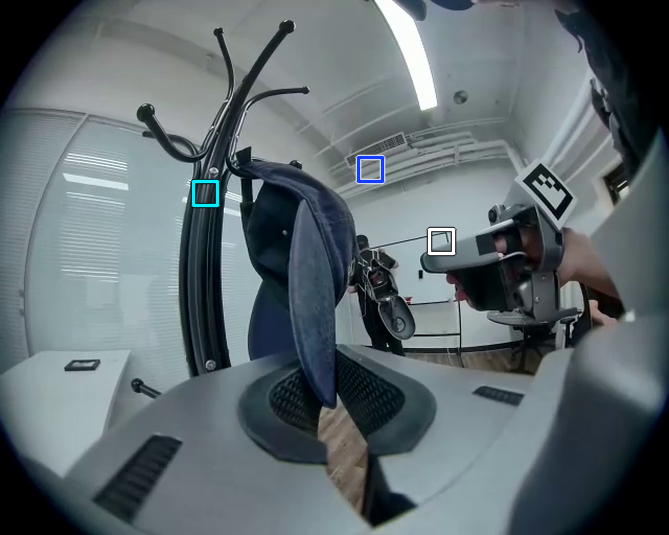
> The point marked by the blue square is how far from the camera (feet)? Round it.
7
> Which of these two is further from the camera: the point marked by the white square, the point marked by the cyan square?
point marked by the white square
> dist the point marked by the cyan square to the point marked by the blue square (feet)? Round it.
8
